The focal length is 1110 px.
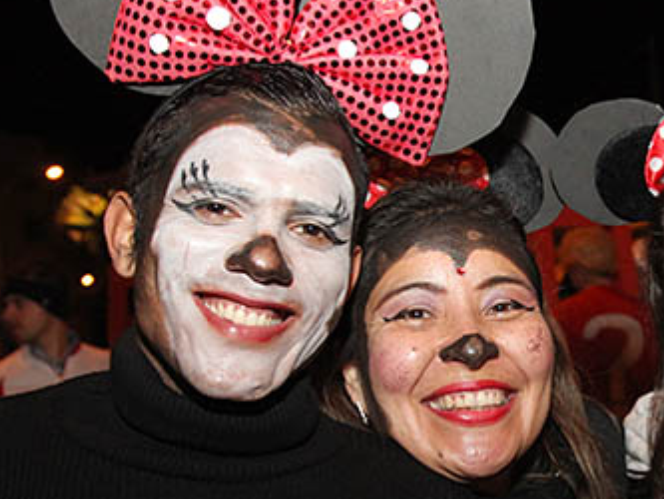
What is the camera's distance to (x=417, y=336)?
85.2 inches

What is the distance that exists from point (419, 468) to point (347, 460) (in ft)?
0.47

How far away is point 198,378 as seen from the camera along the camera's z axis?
5.45 feet

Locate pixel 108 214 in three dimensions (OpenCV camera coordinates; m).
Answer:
(-0.35, -0.05, 1.87)

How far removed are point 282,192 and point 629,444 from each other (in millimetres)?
1057

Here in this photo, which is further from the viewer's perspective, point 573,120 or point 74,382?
point 573,120

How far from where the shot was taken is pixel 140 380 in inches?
66.5

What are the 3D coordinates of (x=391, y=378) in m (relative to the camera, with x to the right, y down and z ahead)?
(0.12, 0.25, 2.13)

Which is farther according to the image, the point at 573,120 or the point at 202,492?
the point at 573,120

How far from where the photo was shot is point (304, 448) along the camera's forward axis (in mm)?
1730

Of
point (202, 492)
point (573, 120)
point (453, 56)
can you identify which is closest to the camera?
point (202, 492)

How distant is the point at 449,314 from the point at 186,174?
0.67 meters

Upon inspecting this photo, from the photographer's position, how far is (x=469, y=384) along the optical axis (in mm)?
2078

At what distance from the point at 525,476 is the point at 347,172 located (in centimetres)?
81

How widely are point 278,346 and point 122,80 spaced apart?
49cm

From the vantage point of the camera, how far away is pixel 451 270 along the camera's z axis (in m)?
2.21

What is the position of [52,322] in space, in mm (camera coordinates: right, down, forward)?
(-1317, 363, 5610)

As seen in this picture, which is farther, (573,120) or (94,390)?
(573,120)

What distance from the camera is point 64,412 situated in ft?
5.64

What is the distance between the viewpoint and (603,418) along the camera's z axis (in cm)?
242

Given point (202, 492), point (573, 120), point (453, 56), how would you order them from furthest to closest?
point (573, 120)
point (453, 56)
point (202, 492)

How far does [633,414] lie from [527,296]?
0.43m

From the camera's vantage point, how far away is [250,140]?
1.74 meters
